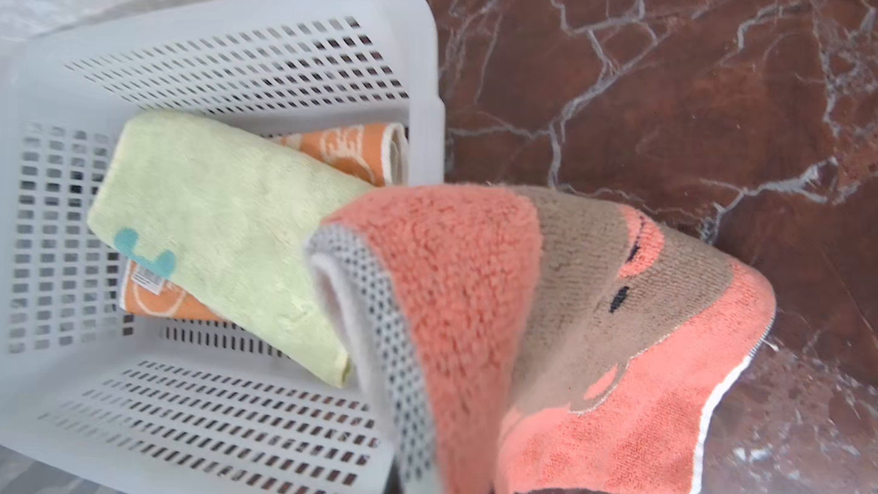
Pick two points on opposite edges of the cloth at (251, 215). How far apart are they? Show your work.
True size ≈ 12.8 cm
Endpoints: (209, 308), (283, 147)
Size in pixels = √((283 - 209)² + (308 - 147)²) = 177 px
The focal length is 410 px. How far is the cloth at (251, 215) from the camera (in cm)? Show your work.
Depth = focal length · true size / size in pixels = 410 · 12.8 / 177 = 29.6 cm
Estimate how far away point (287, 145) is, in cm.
31.6
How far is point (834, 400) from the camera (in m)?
0.220
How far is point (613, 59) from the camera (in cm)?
26.6
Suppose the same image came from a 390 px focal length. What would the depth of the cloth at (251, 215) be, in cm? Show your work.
Depth = focal length · true size / size in pixels = 390 · 12.8 / 177 = 28.2 cm
